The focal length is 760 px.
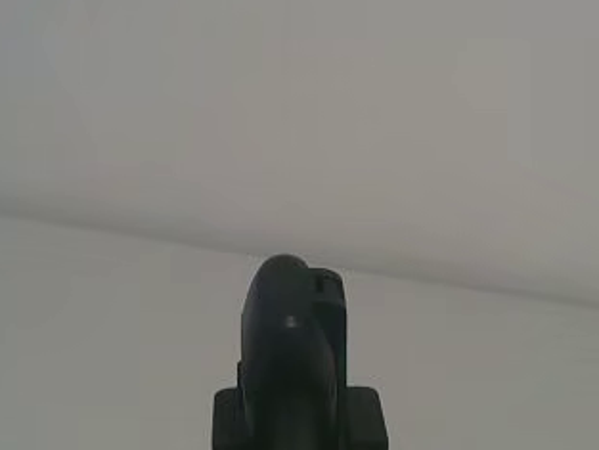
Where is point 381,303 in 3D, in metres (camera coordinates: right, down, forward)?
(0.063, 0.061, 0.586)

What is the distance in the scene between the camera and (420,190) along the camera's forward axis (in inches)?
24.99

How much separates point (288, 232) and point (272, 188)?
0.044m

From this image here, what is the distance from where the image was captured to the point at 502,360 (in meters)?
0.527

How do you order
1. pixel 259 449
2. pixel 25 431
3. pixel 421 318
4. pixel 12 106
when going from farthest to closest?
pixel 12 106, pixel 421 318, pixel 25 431, pixel 259 449

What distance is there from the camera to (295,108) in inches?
24.87

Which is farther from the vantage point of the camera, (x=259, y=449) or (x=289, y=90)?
(x=289, y=90)

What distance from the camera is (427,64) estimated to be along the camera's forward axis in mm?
590

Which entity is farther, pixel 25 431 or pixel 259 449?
pixel 25 431

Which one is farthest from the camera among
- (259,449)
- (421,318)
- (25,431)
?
(421,318)

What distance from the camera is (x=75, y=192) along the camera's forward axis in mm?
722

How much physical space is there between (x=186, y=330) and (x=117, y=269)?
0.114 metres

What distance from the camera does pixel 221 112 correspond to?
0.649 metres

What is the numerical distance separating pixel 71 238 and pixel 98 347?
0.603ft

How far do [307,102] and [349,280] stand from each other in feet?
0.494

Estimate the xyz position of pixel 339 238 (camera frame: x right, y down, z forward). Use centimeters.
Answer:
(3.5, 1.2, 67.2)

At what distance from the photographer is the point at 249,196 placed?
2.221 ft

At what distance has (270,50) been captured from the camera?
2.022 ft

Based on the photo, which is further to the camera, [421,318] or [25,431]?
[421,318]

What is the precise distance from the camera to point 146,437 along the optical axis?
1.416 feet

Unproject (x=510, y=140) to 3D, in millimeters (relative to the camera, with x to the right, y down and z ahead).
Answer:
(164, -66, 598)

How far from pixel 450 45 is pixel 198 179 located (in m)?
0.249

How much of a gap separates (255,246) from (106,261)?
137 mm
